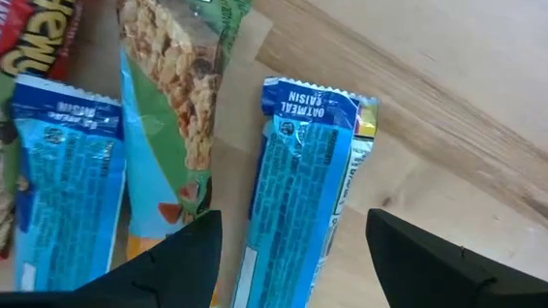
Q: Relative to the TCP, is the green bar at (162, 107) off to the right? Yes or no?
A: no
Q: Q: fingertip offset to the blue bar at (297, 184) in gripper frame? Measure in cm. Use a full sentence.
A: Using the gripper's own axes, the move from the fingertips to the blue bar at (297, 184) is 0.2 cm left, 1.6 cm up and 0.2 cm back.
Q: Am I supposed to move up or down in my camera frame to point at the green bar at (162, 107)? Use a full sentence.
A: In image space, the end effector points at the green bar at (162, 107) after moving up.
